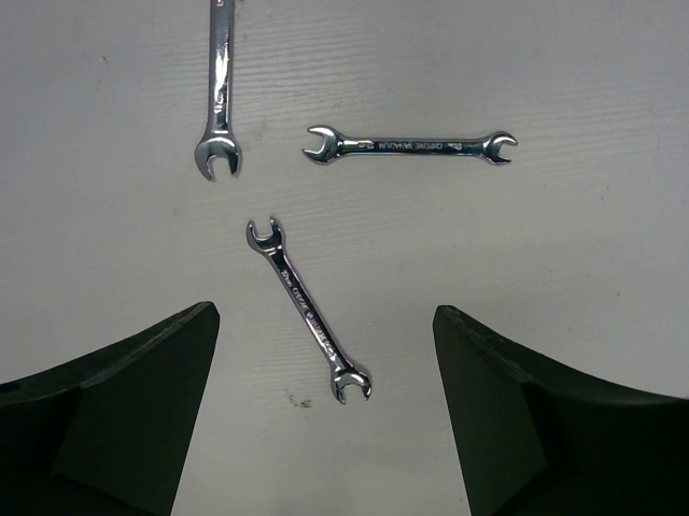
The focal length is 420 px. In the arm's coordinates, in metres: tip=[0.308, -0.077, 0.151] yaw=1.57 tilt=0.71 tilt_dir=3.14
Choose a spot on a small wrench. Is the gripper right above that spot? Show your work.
Small wrench: at (338, 145)
Going straight down, the gripper lands at: (332, 255)
Offset right in the image ≈ 0.004 m
Offset up in the image ≈ 0.072 m
Image right, in the arm's axes = (cos(yaw), sin(yaw)) = (cos(1.57), sin(1.57)) = (0.001, 1.000)
Image up, in the arm's axes = (-sin(yaw), cos(yaw)) = (-1.000, 0.001)
Move = offset right · image right + offset up · image up = 0.004 · (0.001, 1.000) + 0.072 · (-1.000, 0.001) = (-0.072, 0.004) m
Target = tip + move = (0.308, -0.077) + (-0.072, 0.004) = (0.236, -0.073) m
Distance to move = √((-0.072)² + 0.004²) = 0.072 m
Lined up (within 0.02 m)? 0.072 ≥ 0.02, so no
